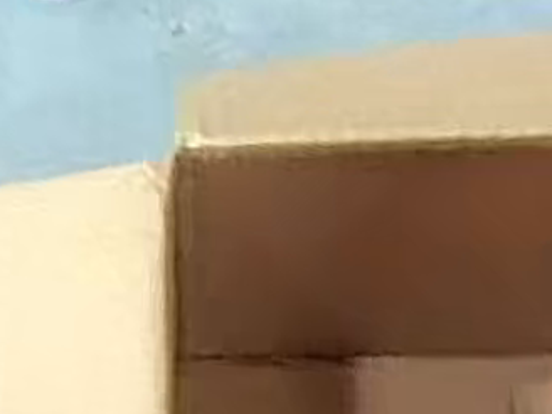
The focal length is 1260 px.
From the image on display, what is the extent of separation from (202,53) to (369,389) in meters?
0.152

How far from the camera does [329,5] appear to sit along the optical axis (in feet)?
1.630

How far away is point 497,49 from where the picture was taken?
375 mm

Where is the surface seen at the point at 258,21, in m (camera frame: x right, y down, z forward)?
(-0.007, -0.073, 0.491)

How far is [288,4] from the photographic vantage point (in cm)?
49.6

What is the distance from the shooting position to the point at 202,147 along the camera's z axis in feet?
1.002

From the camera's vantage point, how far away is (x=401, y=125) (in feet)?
1.027

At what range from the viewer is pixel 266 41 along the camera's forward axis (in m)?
0.487

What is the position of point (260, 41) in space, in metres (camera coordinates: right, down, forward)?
(-0.006, -0.064, 0.488)

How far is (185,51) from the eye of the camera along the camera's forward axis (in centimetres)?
48.5

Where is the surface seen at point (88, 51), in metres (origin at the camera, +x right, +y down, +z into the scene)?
(-0.072, -0.060, 0.480)

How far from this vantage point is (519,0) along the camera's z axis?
494 millimetres

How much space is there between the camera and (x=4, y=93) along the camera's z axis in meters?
0.469
